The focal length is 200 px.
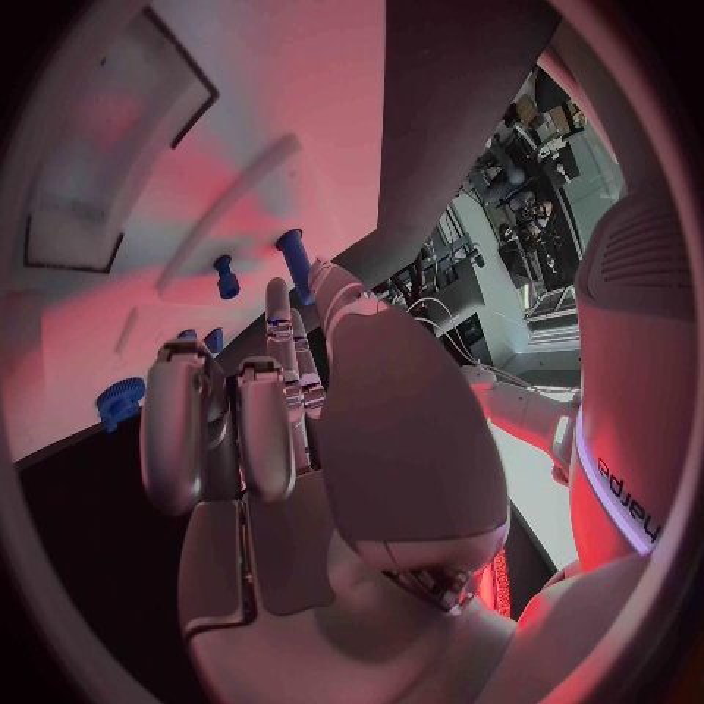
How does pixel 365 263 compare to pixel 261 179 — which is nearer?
pixel 261 179

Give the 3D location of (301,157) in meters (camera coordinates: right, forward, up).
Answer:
(-0.024, 0.082, 0.081)

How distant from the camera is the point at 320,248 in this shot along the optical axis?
184 mm

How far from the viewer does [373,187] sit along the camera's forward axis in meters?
0.143

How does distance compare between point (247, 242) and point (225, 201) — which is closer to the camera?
point (225, 201)

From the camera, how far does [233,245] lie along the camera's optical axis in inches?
4.06

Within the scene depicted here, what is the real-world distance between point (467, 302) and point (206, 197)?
155.9 cm

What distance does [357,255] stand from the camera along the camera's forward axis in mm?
280

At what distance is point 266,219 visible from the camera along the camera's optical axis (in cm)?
10.3

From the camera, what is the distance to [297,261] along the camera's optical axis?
0.410 ft

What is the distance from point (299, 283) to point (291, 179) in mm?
53

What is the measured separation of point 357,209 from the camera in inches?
6.33

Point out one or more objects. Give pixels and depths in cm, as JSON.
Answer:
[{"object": "pegs", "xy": [292, 260], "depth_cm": 12.5}]

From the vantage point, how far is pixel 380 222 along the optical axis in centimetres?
21.8

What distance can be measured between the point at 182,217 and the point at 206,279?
0.050m

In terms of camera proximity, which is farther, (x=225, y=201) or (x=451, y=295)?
(x=451, y=295)

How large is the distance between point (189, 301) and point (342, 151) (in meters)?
0.132

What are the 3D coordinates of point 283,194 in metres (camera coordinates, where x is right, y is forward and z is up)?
(-0.036, 0.096, 0.072)
